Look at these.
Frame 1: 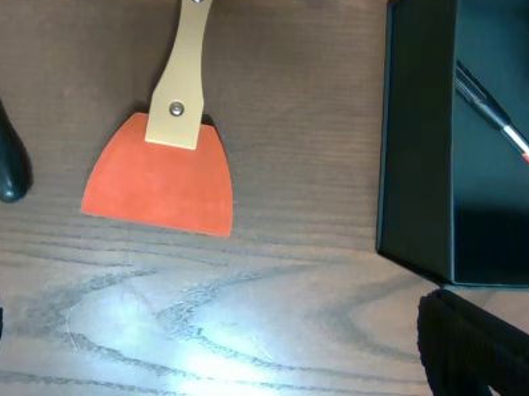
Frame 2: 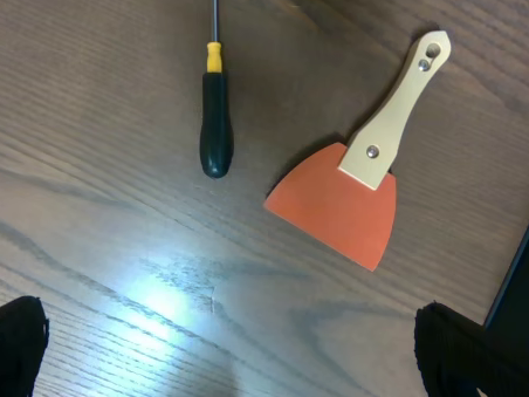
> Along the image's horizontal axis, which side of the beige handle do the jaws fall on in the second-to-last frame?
right
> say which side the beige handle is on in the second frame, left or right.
right
